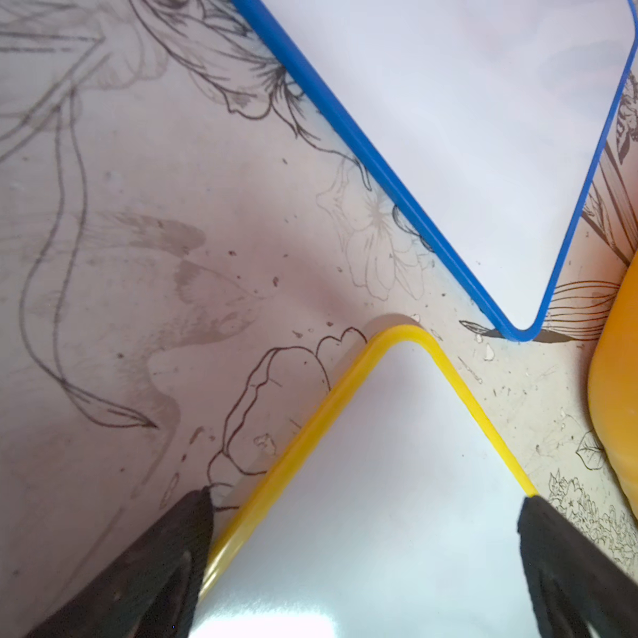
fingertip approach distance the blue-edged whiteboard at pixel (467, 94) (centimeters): 11.8
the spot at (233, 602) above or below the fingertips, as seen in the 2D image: below
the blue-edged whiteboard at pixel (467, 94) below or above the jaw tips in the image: above
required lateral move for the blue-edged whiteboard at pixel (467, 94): right
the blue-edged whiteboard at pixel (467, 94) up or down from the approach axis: up
